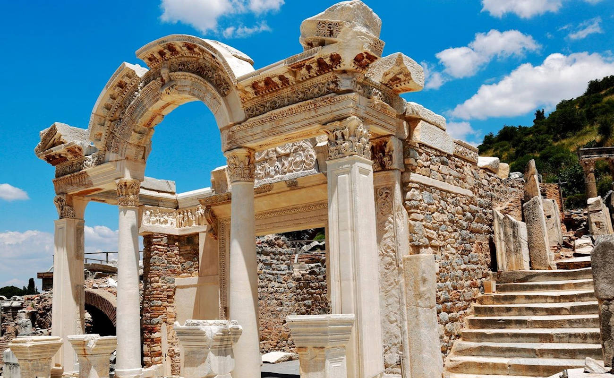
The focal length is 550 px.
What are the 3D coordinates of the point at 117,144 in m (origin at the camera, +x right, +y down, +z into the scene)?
(-3.87, -0.91, 11.35)

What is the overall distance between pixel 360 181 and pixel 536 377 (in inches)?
150

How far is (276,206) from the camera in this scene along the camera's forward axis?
12.3 meters

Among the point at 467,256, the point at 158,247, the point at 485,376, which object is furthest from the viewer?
the point at 158,247

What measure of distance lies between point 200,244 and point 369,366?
7646mm

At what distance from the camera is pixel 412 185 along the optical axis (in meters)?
8.90

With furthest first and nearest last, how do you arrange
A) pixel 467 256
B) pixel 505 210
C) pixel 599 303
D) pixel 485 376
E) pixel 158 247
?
pixel 158 247 → pixel 505 210 → pixel 467 256 → pixel 485 376 → pixel 599 303

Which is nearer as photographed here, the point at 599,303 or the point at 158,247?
the point at 599,303

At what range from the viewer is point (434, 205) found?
945 cm

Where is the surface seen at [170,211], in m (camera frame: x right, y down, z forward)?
(-3.74, 0.62, 15.22)

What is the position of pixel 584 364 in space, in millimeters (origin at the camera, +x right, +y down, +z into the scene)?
(3576, 2255, 7145)

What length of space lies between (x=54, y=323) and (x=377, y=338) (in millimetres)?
7799

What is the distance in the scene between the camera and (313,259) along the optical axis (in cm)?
1705

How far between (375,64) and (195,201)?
7.59 metres

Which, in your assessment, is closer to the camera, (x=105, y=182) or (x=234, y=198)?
(x=234, y=198)

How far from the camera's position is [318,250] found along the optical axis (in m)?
21.3

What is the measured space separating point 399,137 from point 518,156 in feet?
134

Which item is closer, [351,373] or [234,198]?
[351,373]

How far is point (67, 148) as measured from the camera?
1228 centimetres

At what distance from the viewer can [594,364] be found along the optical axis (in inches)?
251

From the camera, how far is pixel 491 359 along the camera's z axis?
866 cm

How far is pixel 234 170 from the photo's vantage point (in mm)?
9180

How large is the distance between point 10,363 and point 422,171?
8817 millimetres
